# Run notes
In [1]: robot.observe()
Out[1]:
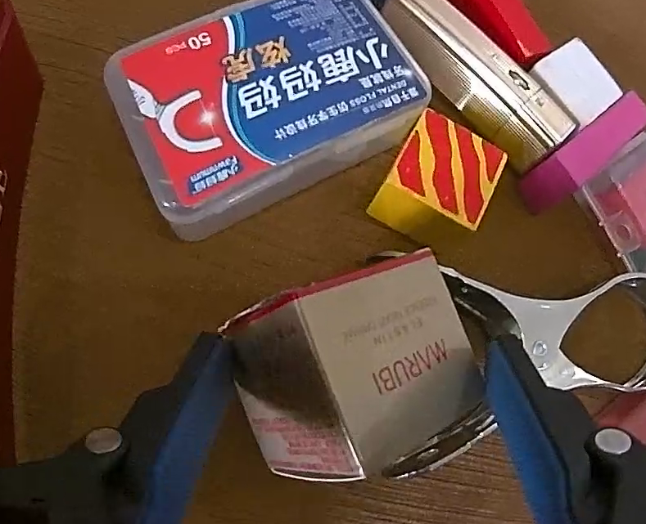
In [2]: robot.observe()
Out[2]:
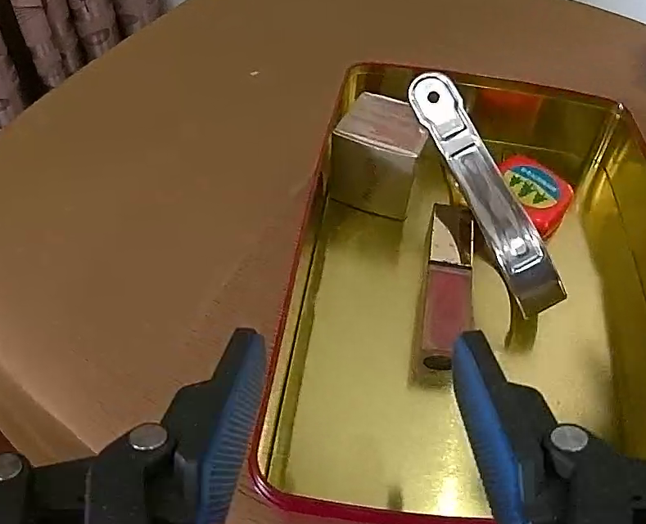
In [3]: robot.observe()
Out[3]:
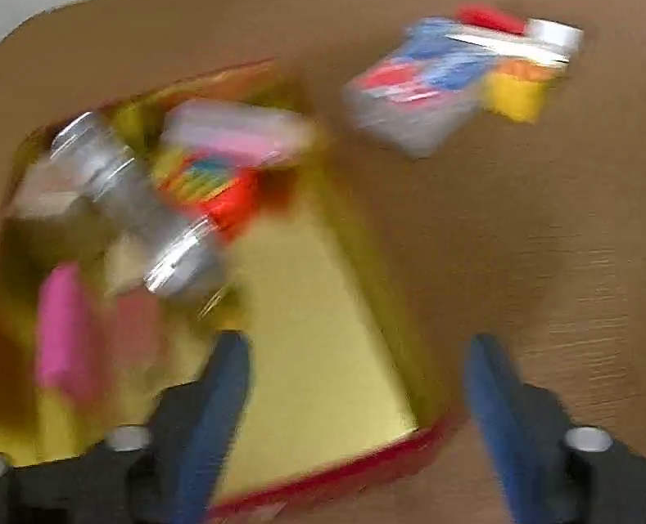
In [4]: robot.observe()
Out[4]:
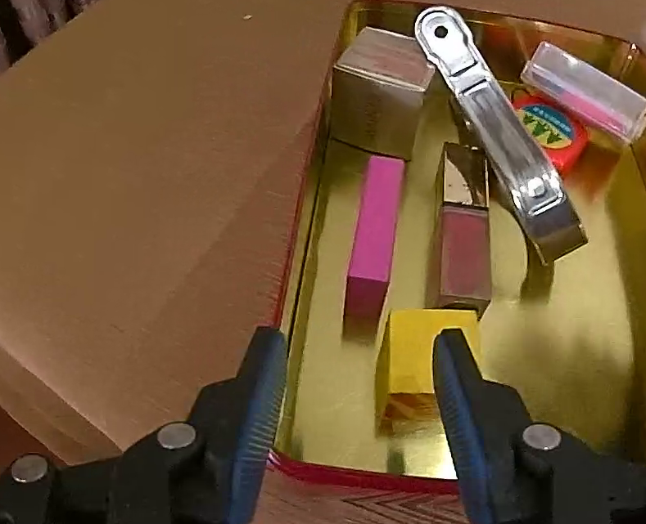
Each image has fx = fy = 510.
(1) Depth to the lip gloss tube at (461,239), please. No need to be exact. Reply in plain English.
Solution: In camera coordinates, the lip gloss tube at (461,239) has a depth of 205 mm.
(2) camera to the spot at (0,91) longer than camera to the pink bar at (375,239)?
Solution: yes
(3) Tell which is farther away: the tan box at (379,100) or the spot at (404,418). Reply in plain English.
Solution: Between the tan box at (379,100) and the spot at (404,418), the more distant from the lens is the tan box at (379,100).
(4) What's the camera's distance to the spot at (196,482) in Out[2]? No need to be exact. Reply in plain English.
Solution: In camera coordinates, the spot at (196,482) in Out[2] has a depth of 76 mm.
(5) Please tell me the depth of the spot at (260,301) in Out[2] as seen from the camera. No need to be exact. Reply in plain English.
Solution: Looking through the camera, the spot at (260,301) in Out[2] is about 262 mm away.
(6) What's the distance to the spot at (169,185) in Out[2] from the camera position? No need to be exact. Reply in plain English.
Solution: The estimated depth of the spot at (169,185) in Out[2] from the camera is 319 mm.
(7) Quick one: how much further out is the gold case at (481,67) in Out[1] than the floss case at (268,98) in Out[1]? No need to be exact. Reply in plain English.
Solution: The front-to-back separation from the floss case at (268,98) in Out[1] back to the gold case at (481,67) in Out[1] is 24 mm.
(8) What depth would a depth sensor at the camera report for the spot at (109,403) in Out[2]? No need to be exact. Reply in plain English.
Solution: The distance from the camera to the spot at (109,403) in Out[2] is 230 mm.
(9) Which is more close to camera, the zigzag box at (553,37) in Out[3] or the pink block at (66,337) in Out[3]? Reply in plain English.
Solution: Comparing the zigzag box at (553,37) in Out[3] with the pink block at (66,337) in Out[3], the nearer to the camera is the pink block.
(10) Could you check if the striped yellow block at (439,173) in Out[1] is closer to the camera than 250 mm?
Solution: yes
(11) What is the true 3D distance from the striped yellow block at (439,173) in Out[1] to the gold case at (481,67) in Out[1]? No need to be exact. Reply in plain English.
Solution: The straight-line distance between the striped yellow block at (439,173) in Out[1] and the gold case at (481,67) in Out[1] is 50 mm.
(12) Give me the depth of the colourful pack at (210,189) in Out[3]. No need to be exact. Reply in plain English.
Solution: The distance between the camera and the colourful pack at (210,189) in Out[3] comes out to 288 mm.
